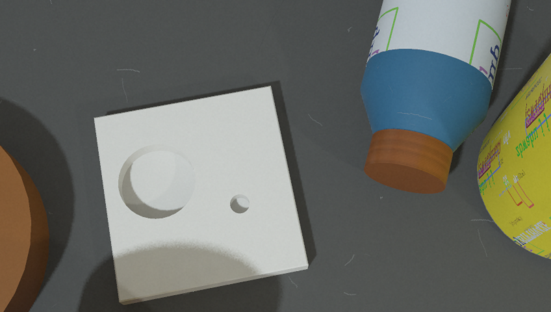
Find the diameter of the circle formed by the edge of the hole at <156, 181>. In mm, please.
29
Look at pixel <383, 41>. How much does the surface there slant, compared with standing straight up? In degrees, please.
33
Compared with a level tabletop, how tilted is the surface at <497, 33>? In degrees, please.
55
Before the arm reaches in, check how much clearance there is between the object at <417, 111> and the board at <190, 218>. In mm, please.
29
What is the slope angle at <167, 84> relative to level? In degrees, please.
0
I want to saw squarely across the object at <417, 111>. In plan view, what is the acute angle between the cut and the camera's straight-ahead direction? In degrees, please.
74
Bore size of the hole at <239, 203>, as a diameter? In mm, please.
7
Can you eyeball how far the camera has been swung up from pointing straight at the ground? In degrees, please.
17
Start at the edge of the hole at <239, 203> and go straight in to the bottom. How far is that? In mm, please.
6
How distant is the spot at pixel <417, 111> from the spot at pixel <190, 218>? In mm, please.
93
